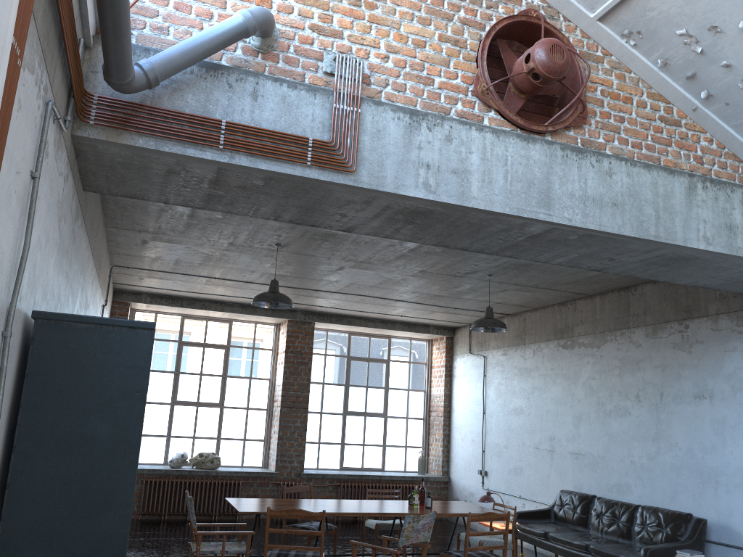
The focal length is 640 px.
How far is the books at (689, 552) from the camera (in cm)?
652.8
